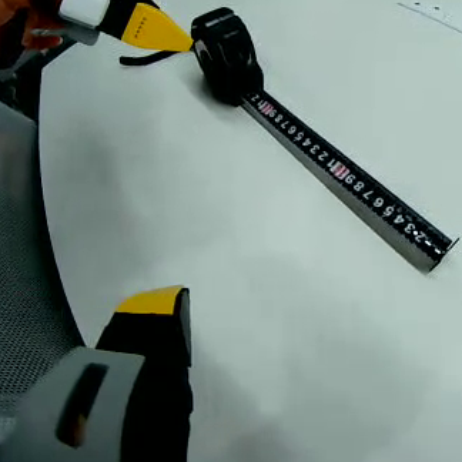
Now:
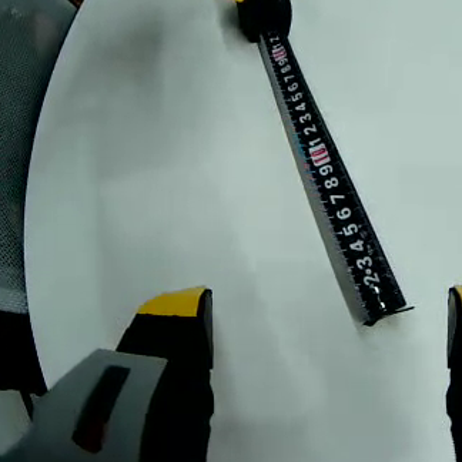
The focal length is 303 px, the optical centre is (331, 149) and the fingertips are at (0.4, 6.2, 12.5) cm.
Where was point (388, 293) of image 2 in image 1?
[436, 239]
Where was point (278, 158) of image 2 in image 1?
[308, 187]
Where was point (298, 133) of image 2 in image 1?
[315, 161]
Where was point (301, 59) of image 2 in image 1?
[284, 107]
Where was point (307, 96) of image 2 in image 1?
[308, 132]
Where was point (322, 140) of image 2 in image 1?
[337, 159]
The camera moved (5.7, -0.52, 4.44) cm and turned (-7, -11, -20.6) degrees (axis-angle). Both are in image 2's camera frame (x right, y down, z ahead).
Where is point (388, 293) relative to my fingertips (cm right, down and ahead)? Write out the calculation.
In image 1: (436, 239)
Lens distortion: large, but it has little effect on this depth
Corrected for the turn = (436, 239) rotated by (7, 11, 20.6) degrees = (465, 249)
Shift in x = 465 - 388 = 77 px
Pixels from centre = 465 - 331 = 134 px
Depth = (focal length · move right - pixels from centre · move ahead) / shift = (303 · 5.7 - 134 · 4.44) / 77 = (1727.1 - 594.96) / 77 = 1132.14 / 77 = 14.7 cm
Right of the camera ≈ 3.1 cm
Down from the camera ≈ 7.7 cm
From the fingertips = (right, down, depth) - fingertips = (3.1, 7.7, 14.7) - (0.4, 6.2, 12.5) = (2.7, 1.5, 2.2) cm
Between the fingers? no
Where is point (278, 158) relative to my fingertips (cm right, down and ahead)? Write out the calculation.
In image 1: (308, 187)
Lens distortion: small
Corrected for the turn = (308, 187) rotated by (7, 11, 20.6) degrees = (360, 150)
Shift in x = 360 - 278 = 82 px
Pixels from centre = 360 - 331 = 29 px
Depth = (focal length · move right - pixels from centre · move ahead) / shift = (303 · 5.7 - 29 · 4.44) / 82 = (1727.1 - 128.76) / 82 = 1598.34 / 82 = 19.5 cm
Right of the camera = (x - centre x) · depth / focal length = (278 - 331) · 19.5 / 303 = -3.4 cm
Down from the camera = (y - centre y) · depth / focal length = (158 - 149) · 19.5 / 303 = 0.6 cm
From the fingertips = (right, down, depth) - fingertips = (-3.4, 0.6, 19.5) - (0.4, 6.2, 12.5) = (-3.8, -5.6, 7.0) cm
Between the fingers? no
